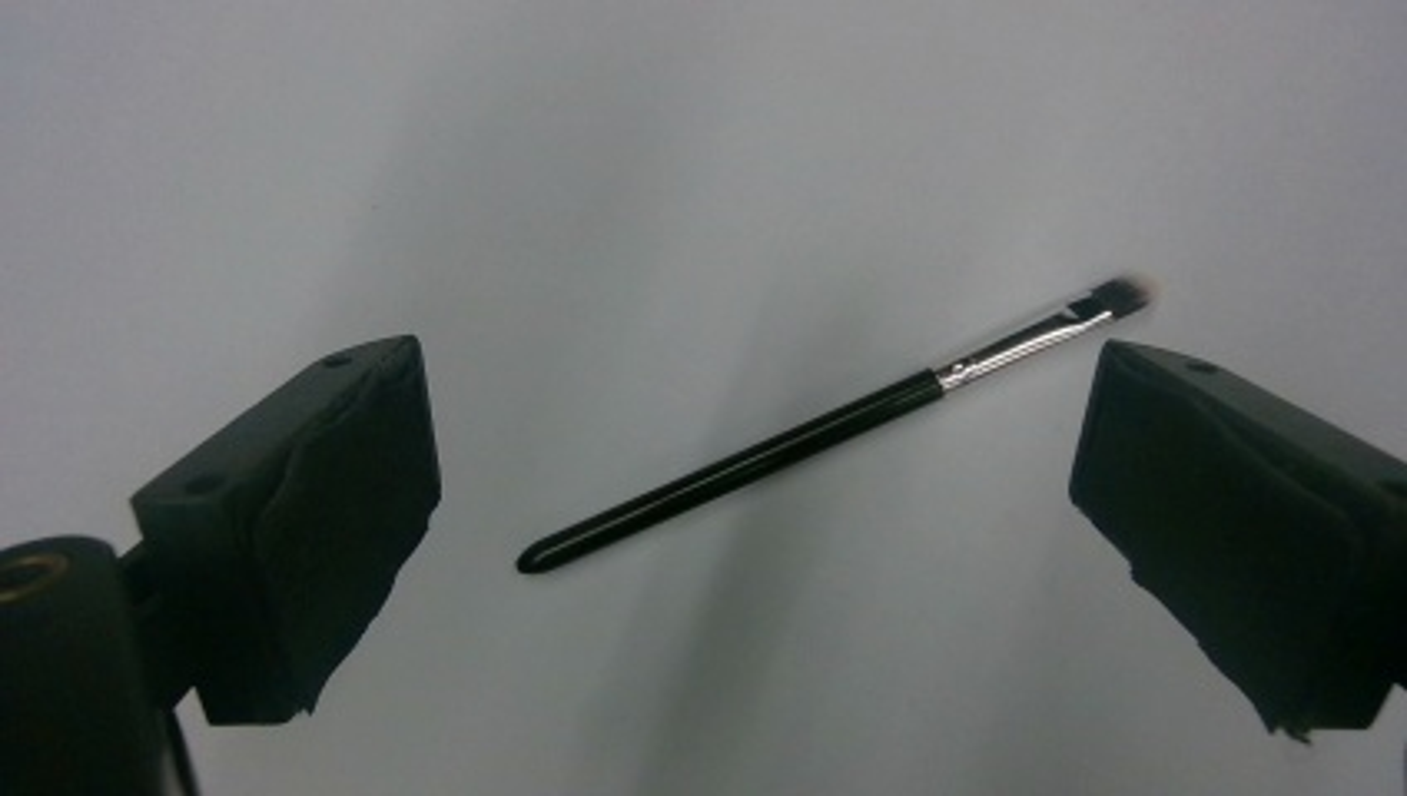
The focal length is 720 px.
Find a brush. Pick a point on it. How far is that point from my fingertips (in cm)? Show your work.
Where the fingertips would meet: at (768, 411), depth ≈ 11.2 cm
Brush: at (831, 432), depth ≈ 16.5 cm
Ahead = object depth − fingertip depth = 16.5 − 11.2 = 5.3 cm
Right of the fingertips ≈ 1.9 cm
Down from the fingertips ≈ 0.6 cm
Total distance = √(ahead² + right² + down²) = √(5.3² + 1.9² + 0.6²) = 5.7 cm
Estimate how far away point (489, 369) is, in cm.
17.3
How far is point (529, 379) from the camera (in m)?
0.17
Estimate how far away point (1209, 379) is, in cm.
7.8
